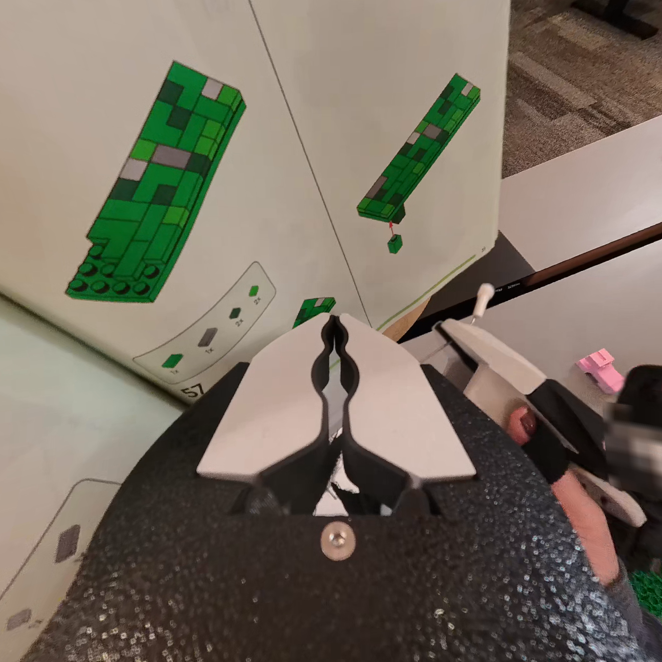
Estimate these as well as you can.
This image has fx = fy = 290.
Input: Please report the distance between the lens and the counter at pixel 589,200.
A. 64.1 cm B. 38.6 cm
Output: B. 38.6 cm
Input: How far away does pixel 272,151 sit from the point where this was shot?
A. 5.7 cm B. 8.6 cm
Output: B. 8.6 cm
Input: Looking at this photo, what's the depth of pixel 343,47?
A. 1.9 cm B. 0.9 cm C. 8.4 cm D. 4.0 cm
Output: C. 8.4 cm
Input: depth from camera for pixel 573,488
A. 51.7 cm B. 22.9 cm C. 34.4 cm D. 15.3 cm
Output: D. 15.3 cm
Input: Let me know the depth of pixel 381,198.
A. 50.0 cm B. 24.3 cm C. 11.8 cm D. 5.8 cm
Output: C. 11.8 cm
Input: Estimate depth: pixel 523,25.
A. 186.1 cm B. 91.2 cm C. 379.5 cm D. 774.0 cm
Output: A. 186.1 cm
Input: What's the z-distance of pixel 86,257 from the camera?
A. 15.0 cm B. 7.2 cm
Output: B. 7.2 cm
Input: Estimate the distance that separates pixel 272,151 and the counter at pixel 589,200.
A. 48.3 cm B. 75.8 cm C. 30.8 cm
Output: A. 48.3 cm
